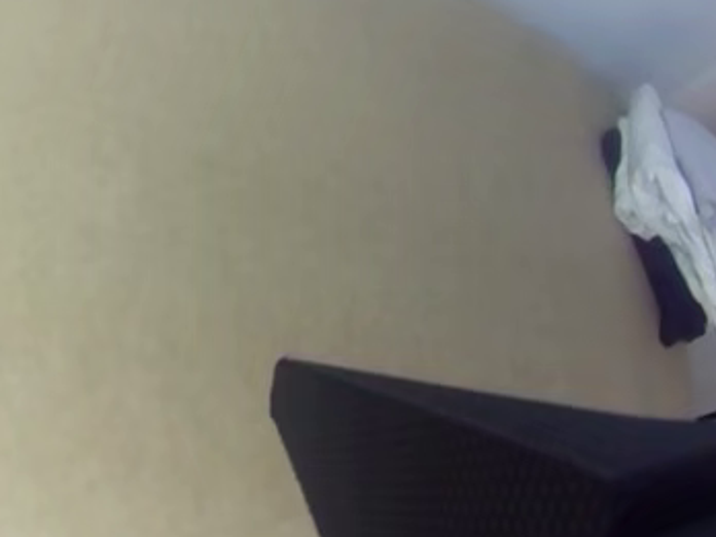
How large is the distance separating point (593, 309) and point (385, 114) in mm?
311

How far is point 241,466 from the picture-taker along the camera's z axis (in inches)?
12.73

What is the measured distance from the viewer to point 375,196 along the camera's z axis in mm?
461

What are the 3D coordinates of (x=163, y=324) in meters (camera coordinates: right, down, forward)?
(-0.087, 0.026, 0.313)

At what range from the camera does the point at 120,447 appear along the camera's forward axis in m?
0.279

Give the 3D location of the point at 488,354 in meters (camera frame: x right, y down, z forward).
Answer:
(0.097, 0.061, 0.505)

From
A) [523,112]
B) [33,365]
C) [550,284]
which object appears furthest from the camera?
[523,112]

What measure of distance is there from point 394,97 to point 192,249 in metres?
0.242

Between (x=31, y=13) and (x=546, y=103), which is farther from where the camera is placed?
(x=546, y=103)

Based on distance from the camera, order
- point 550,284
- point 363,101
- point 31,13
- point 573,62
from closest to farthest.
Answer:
point 31,13 → point 363,101 → point 550,284 → point 573,62

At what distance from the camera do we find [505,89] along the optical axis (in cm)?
68.1

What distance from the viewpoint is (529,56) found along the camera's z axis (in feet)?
2.539

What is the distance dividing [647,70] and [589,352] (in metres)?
0.664

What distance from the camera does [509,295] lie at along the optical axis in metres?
0.552

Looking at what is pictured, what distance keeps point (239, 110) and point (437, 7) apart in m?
0.323

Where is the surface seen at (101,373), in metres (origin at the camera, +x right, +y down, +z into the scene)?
(-0.105, 0.045, 0.282)

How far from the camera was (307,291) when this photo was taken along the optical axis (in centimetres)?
38.8

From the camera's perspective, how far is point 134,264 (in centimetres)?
31.0

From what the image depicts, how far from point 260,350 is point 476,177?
0.285 meters

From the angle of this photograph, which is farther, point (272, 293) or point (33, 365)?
point (272, 293)

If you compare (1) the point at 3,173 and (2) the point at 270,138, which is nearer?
(1) the point at 3,173

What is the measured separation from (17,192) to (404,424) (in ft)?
0.813

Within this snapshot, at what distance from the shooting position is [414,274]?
1.526 feet
